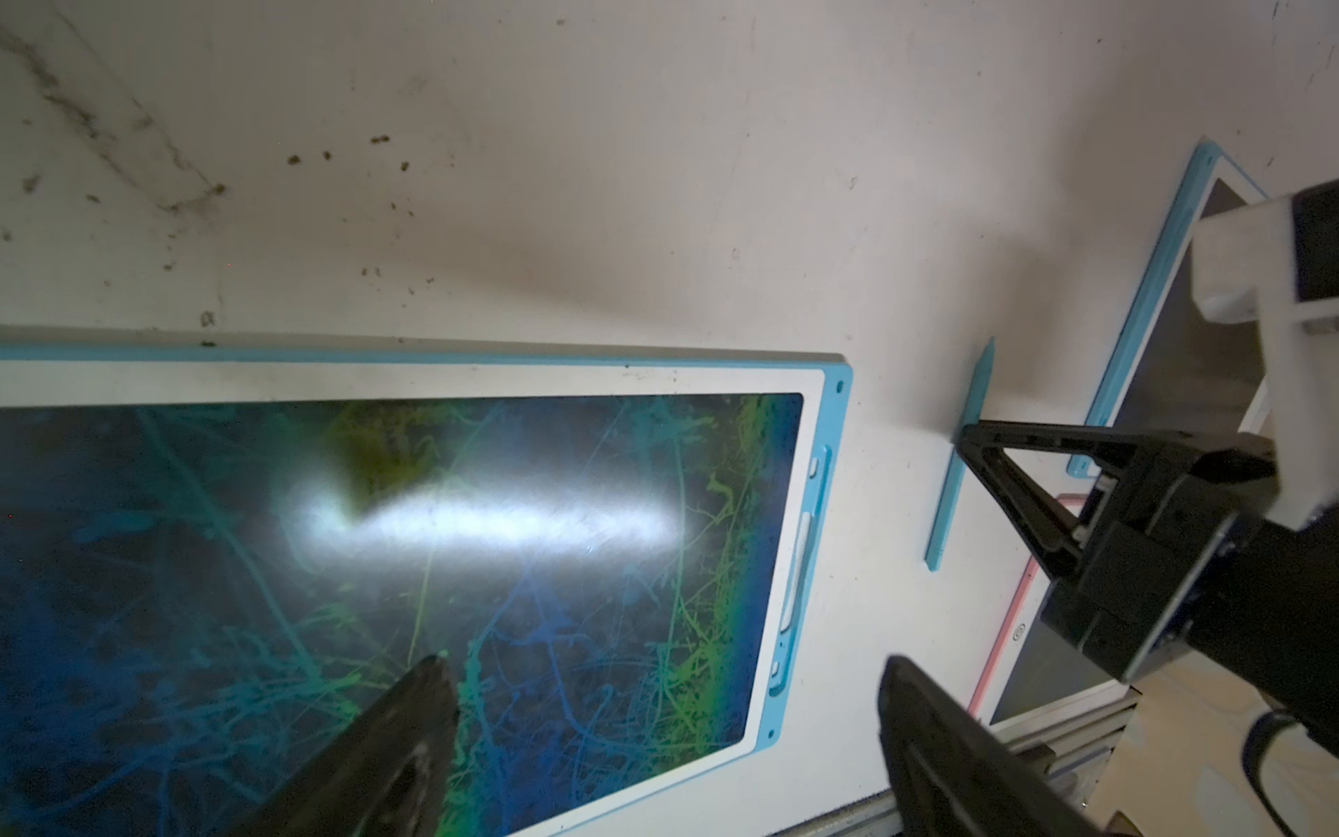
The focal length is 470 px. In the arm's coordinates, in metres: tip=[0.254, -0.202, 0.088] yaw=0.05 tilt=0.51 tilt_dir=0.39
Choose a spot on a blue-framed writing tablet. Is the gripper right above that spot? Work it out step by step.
Blue-framed writing tablet: pixel (507, 508)
Spot straight below the gripper: (565, 517)
Gap right in the picture ≈ -0.018 m
Gap up in the picture ≈ 0.008 m
Picture right, in the arm's axes = (cos(yaw), sin(yaw)) = (cos(0.05), sin(0.05)) = (0.999, 0.050)
Picture up, in the arm's axes = (-sin(yaw), cos(yaw)) = (-0.050, 0.999)
Move = gap right · picture right + gap up · picture up = -0.018 · (0.999, 0.050) + 0.008 · (-0.050, 0.999) = (-0.018, 0.007) m
Goal = tip + move = (0.254, -0.202) + (-0.018, 0.007) = (0.236, -0.195) m
Length of the move = √((-0.018)² + 0.007²) = 0.019 m
Lined up (within 0.02 m)? 0.019 < 0.02, so yes
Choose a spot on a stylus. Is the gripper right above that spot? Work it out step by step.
Stylus: pixel (959, 464)
Spot straight below the gripper: (565, 517)
Gap right in the picture ≈ 0.204 m
Gap up in the picture ≈ -0.020 m, after correcting for the viewing angle (in raw pixels, the point is above the landing spot)
Picture right, in the arm's axes = (cos(yaw), sin(yaw)) = (cos(0.05), sin(0.05)) = (0.999, 0.050)
Picture up, in the arm's axes = (-sin(yaw), cos(yaw)) = (-0.050, 0.999)
Move = gap right · picture right + gap up · picture up = 0.204 · (0.999, 0.050) + (-0.020) · (-0.050, 0.999) = (0.205, -0.010) m
Goal = tip + move = (0.254, -0.202) + (0.205, -0.010) = (0.459, -0.212) m
Length of the move = √(0.205² + (-0.010)²) = 0.205 m
Lined up (within 0.02 m)? 0.205 ≥ 0.02, so no
